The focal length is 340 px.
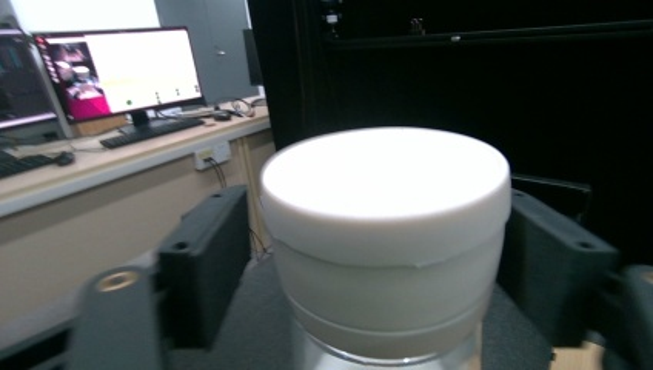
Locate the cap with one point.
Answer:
(385, 201)

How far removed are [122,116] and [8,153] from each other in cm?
45.9

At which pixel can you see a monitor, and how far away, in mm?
[116,73], 1441 mm

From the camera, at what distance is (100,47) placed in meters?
1.376

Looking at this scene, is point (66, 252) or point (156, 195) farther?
point (156, 195)

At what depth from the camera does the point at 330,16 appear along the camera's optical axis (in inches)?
52.09

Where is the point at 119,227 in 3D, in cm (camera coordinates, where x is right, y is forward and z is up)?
(-79.5, 127.5, -16.0)

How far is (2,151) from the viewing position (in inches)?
50.40

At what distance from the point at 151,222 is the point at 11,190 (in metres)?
0.463

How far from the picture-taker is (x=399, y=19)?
1.184 meters

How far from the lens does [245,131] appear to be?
1600mm

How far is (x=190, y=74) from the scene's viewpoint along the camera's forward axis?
1666mm

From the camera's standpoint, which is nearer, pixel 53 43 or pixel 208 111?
pixel 53 43

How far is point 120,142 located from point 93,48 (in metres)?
0.399

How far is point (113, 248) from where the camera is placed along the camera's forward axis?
1.283 m

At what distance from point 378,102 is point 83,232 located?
1197 mm

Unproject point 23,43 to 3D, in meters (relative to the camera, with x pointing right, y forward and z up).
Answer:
(-1.159, 1.273, 0.541)

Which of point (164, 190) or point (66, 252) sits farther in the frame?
point (164, 190)

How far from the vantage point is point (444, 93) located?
45.83 inches
